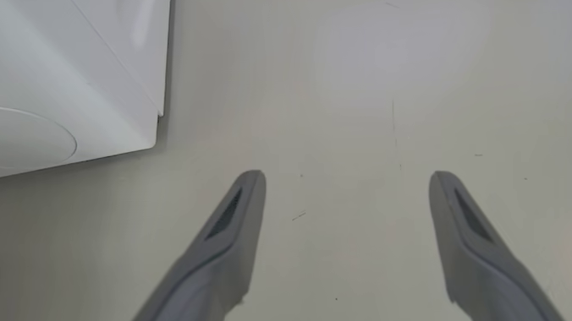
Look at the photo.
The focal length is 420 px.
The spot at (563, 40) sits 38.1 centimetres from the camera.
The spot at (123, 287) sits 38.9 centimetres from the camera.
The spot at (322, 25) sits 45.7 centimetres from the camera.
The spot at (416, 285) sits 32.9 centimetres from the camera.
The spot at (19, 317) sits 40.1 centimetres from the camera.
